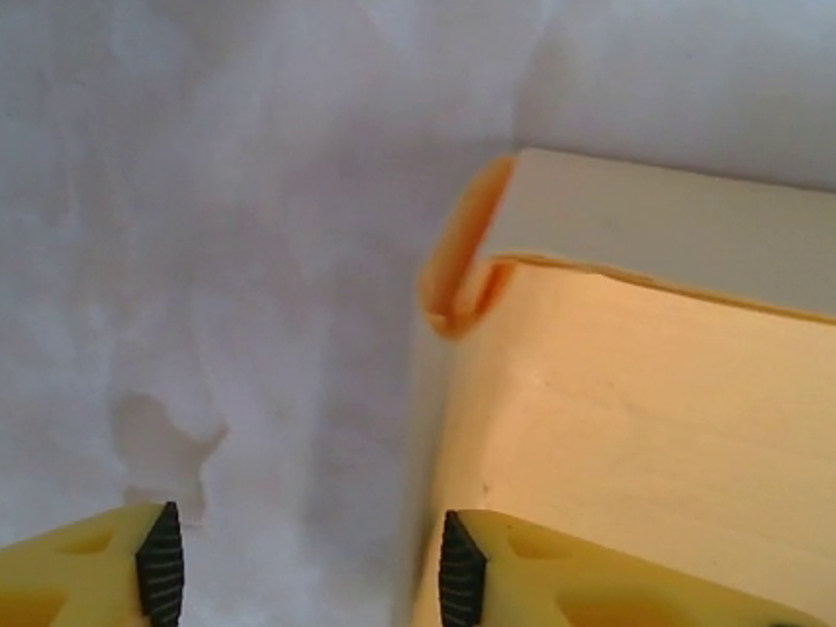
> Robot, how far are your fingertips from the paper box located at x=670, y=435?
About 6.1 centimeters.
